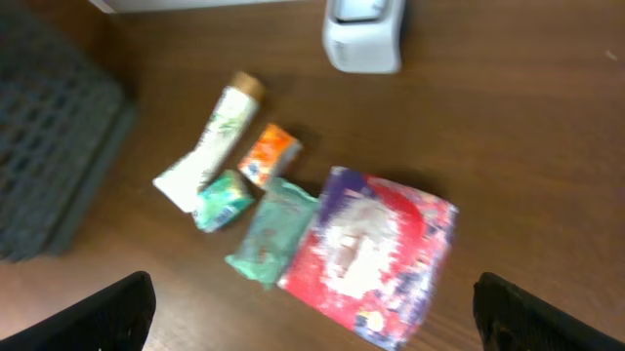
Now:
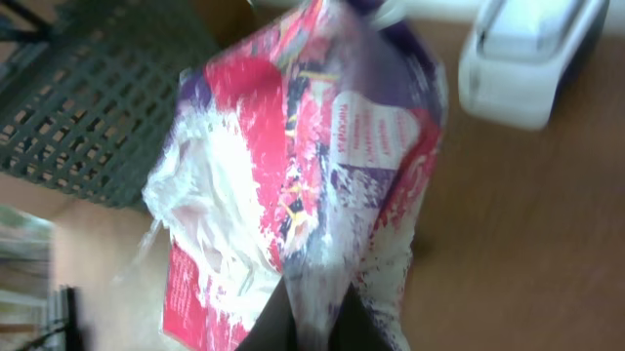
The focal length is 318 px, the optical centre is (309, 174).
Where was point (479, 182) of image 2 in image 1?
[365, 123]
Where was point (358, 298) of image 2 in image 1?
on the gripper
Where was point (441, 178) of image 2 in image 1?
[337, 129]
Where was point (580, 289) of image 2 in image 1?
[445, 174]
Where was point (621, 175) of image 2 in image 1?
[450, 90]
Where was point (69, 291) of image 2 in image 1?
out of view
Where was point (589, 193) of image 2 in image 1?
[435, 108]
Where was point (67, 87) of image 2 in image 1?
out of view
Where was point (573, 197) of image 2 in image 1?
[427, 114]
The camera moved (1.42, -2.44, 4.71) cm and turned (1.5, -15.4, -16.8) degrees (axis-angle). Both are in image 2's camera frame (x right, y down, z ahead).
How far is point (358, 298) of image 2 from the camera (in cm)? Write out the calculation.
In image 1: it moves with the camera, so can't triangulate
Estimated depth: about 7.6 cm
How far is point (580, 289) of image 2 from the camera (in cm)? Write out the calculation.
In image 1: (445, 174)
Lens distortion: small
Corrected for the turn = (445, 174) rotated by (-1.5, 15.4, 16.8) degrees = (553, 243)
Shift in y = 243 - 289 = -46 px
Pixels from centre = 243 - 174 = 69 px
Depth = (focal length * move down - pixels from centre * move ahead) / shift = (318 * (-2.44) - 69 * 4.71) / (-46) = (-775.92 - 324.99) / (-46) = -1100.91 / (-46) = 23.9 cm
